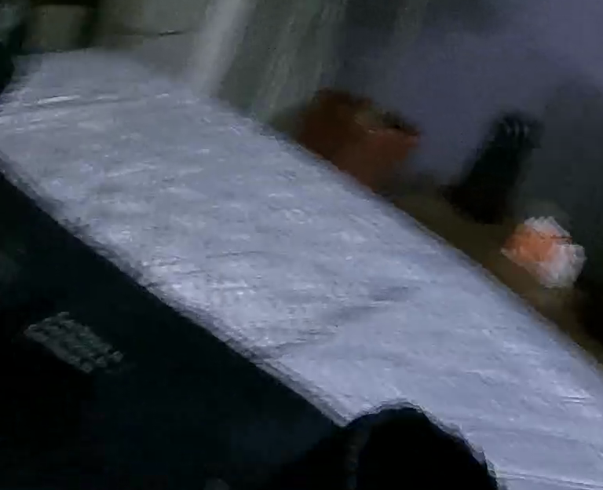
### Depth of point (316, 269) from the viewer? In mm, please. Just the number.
443

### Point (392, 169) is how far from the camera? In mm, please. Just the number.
1183

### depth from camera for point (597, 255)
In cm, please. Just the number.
122.3

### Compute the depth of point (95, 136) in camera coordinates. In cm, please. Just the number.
51.6

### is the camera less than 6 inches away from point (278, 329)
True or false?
false

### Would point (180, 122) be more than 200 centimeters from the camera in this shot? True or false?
false

